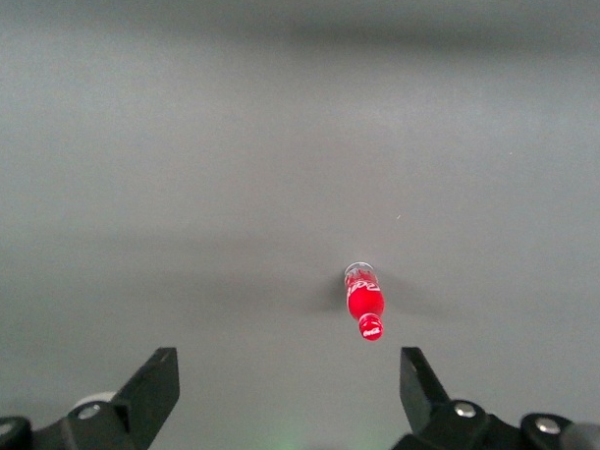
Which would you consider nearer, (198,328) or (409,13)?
(409,13)

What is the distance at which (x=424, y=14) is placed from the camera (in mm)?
547

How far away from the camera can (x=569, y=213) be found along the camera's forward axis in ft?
1.957

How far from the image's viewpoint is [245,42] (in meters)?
0.563

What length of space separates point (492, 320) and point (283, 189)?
405 millimetres

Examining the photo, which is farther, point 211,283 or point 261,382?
point 261,382

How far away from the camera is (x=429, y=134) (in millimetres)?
580

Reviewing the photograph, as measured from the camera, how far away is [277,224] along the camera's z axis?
0.624 metres

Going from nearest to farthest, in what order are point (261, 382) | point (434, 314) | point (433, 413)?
point (433, 413) < point (434, 314) < point (261, 382)

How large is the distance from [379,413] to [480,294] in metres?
0.280

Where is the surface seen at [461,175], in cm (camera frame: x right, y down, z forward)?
(24.6, -7.6, 59.0)

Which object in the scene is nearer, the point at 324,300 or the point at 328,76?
the point at 328,76

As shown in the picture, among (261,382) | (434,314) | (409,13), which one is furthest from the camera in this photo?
(261,382)

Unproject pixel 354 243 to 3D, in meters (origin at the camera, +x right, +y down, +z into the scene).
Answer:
(0.088, 0.029, 0.623)

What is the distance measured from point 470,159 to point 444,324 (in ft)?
0.892

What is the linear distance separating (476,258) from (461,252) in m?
0.028

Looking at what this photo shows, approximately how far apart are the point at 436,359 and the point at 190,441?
1.550ft

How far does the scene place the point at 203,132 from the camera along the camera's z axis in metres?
0.597

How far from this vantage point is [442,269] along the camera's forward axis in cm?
62.4

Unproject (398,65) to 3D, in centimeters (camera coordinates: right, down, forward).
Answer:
(14.3, -23.2, 56.3)

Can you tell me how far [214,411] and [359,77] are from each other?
620 millimetres

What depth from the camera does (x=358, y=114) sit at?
58.0cm

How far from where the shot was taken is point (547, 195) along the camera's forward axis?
0.591 m
